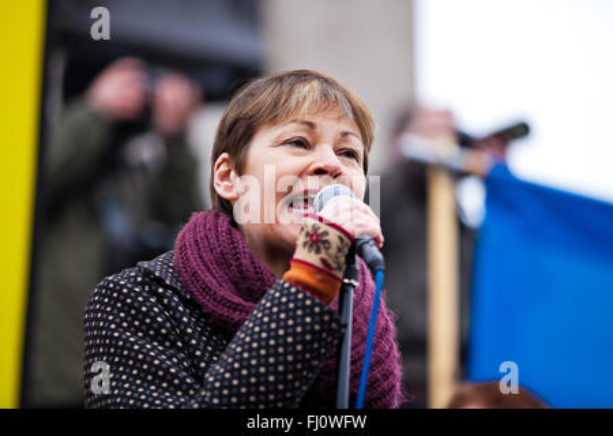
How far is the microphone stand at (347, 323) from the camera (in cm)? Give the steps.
Endpoints: (351, 249), (339, 408)
Physical span: about 27.2 cm
Apparent span = sqrt((351 - 339)^2 + (408 - 249)^2) = 159 px
Focal length: about 1460 px
Depth = focal length * physical span / apparent span = 1460 * 27.2 / 159 = 249.8 cm
